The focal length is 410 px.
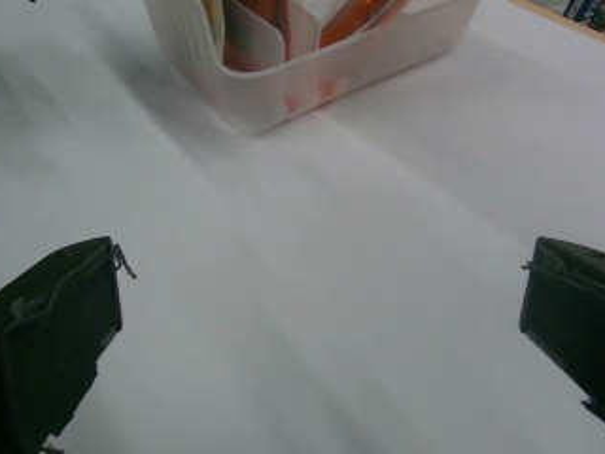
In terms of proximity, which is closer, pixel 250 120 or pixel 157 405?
pixel 157 405

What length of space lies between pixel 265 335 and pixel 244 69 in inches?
7.04

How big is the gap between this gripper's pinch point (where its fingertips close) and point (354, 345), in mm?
91

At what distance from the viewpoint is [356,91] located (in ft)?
0.97

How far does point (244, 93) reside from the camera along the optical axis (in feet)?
0.75

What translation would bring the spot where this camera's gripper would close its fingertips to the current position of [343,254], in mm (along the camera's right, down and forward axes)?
(18, 8, 103)

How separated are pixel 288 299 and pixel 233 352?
0.04 metres

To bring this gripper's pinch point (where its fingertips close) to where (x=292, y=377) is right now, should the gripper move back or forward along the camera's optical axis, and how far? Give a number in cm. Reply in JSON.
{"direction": "forward", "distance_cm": 6.5}

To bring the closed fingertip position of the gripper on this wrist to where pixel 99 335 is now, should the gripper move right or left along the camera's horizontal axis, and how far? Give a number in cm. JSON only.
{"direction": "left", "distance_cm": 4.1}

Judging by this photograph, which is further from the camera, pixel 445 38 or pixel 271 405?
pixel 445 38

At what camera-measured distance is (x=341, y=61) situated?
25.2cm

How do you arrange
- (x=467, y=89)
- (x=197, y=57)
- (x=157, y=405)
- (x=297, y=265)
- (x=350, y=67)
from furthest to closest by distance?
(x=467, y=89) → (x=350, y=67) → (x=197, y=57) → (x=297, y=265) → (x=157, y=405)

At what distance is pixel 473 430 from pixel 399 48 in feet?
0.76

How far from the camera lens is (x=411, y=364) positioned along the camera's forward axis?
0.605 feet

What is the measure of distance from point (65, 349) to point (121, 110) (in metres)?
0.25

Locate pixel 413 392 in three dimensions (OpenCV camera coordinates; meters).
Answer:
(0.047, 0.071, 0.177)

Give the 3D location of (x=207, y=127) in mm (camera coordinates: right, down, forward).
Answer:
(-63, -65, 268)

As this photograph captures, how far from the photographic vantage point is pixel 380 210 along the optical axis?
234mm

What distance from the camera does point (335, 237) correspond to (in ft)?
0.73

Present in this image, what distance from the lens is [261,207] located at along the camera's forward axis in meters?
0.23

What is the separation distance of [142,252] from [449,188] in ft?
0.58

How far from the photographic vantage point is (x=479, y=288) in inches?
8.20

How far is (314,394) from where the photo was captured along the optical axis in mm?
174

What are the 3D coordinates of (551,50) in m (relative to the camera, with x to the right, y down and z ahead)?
(0.202, -0.144, 0.342)

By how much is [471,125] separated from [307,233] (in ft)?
0.47

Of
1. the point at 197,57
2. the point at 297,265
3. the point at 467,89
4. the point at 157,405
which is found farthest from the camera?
the point at 467,89

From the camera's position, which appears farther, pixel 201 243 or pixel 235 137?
pixel 235 137
